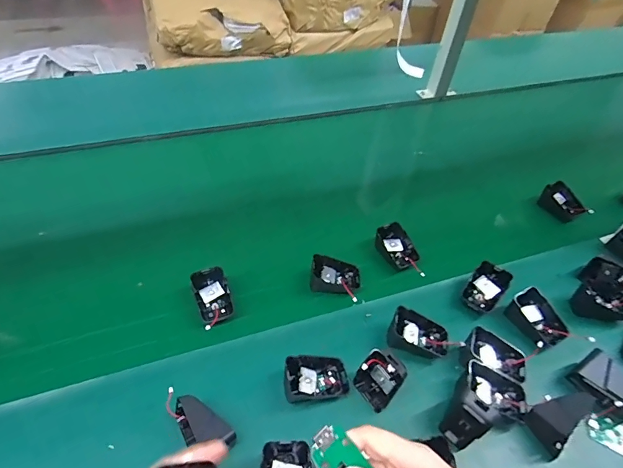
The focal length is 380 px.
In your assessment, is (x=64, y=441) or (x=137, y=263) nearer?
(x=64, y=441)

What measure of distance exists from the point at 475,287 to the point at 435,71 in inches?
25.93

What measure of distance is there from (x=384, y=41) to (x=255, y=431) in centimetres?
196.5

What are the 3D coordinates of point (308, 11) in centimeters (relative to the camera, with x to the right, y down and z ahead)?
(-1.5, -96.6, 166.2)

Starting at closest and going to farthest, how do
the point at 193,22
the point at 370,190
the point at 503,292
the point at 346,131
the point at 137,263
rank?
1. the point at 503,292
2. the point at 137,263
3. the point at 346,131
4. the point at 370,190
5. the point at 193,22

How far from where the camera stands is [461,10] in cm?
87.4

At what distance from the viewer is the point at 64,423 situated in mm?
385

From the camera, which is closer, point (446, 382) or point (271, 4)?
point (446, 382)

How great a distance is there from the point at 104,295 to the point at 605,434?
66.0cm

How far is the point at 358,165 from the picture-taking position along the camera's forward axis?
1.299 meters

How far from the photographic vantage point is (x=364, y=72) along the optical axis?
1200 millimetres

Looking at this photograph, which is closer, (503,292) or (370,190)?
(503,292)

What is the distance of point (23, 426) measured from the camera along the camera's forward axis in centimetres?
38.3

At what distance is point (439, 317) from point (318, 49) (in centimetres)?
163.1

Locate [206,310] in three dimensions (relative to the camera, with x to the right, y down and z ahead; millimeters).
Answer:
(-135, 97, 482)

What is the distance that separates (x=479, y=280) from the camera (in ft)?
1.770

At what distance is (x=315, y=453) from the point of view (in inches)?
10.17

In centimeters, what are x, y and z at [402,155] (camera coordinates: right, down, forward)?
(29.3, -25.5, 126.0)

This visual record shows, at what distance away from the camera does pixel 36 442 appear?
0.373m

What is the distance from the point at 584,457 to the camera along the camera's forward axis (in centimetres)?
40.7

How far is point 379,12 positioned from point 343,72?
2.689ft

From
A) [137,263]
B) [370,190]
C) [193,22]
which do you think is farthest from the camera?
[193,22]

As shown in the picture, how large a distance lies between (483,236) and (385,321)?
1006 millimetres
